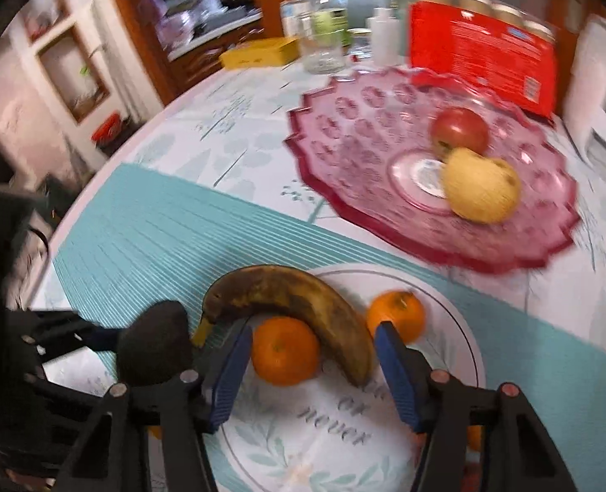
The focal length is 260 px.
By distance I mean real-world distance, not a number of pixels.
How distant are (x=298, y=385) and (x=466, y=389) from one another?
0.125 meters

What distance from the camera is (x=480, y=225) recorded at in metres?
0.178

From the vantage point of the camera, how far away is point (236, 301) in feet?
0.572

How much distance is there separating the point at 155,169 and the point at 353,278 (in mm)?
327

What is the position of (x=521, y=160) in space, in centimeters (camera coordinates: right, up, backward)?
(23.0, 9.6, -18.8)

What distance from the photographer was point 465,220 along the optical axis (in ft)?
0.627

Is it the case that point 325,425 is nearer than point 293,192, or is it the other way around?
point 325,425

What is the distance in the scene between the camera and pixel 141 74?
90.7cm

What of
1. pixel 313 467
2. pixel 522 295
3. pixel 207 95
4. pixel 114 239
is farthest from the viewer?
pixel 207 95

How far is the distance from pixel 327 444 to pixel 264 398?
0.056m

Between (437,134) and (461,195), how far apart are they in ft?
0.278

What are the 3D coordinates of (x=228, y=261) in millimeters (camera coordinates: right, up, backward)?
(-66, -13, -222)

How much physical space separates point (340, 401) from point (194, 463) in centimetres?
13.3

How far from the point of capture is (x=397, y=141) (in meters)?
0.259

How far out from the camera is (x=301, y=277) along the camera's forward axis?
0.170m

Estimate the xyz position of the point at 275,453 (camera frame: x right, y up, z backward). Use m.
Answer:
(-0.022, -0.145, -0.136)

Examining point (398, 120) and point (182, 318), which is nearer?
point (182, 318)

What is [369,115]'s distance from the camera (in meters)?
0.254

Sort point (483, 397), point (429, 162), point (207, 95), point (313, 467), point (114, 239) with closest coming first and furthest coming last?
point (483, 397) → point (313, 467) → point (429, 162) → point (114, 239) → point (207, 95)

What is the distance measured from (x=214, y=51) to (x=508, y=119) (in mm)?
1559

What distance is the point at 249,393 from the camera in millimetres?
162

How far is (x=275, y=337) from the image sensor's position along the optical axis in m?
0.147

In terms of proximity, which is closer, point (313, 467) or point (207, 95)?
point (313, 467)
